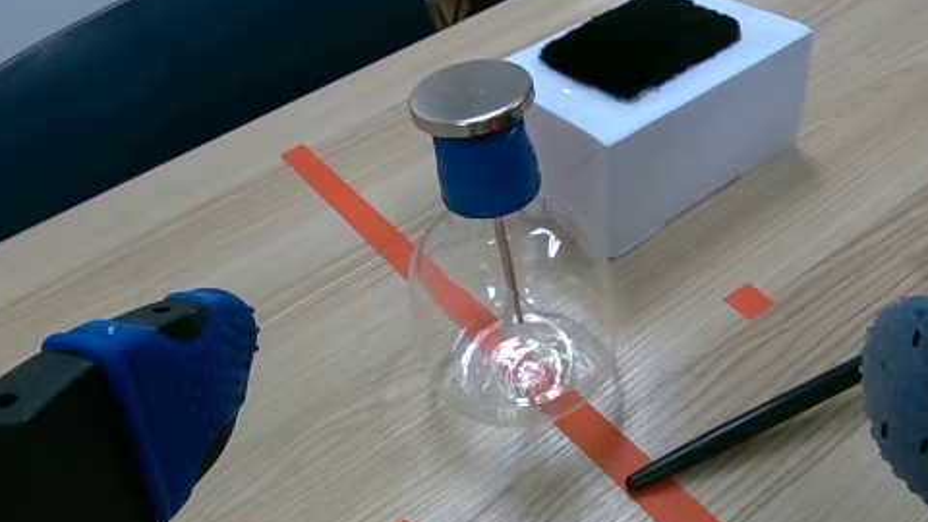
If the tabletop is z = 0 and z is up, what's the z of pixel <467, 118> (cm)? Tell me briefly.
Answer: Pixel <467, 118> is 15.5 cm above the tabletop.
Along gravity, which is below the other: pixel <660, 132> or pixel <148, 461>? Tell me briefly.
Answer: The one that's lower is pixel <660, 132>.
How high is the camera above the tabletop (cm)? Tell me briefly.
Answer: The lens's height over the tabletop is 29.7 cm.
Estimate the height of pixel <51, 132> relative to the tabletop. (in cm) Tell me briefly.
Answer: Pixel <51, 132> is 3.4 cm above the tabletop.
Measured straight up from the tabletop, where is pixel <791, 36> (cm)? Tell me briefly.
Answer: Pixel <791, 36> is 7.7 cm above the tabletop.
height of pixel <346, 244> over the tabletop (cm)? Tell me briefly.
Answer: Relative to the tabletop, the height of pixel <346, 244> is 0.0 cm.
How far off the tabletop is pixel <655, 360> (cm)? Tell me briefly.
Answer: Relative to the tabletop, the height of pixel <655, 360> is 0.0 cm.
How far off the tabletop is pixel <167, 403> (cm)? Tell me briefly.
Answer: Relative to the tabletop, the height of pixel <167, 403> is 22.8 cm.
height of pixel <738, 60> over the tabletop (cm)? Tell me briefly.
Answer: Relative to the tabletop, the height of pixel <738, 60> is 7.8 cm.
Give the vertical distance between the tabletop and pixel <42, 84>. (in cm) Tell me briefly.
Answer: Pixel <42, 84> is 6.0 cm above the tabletop.
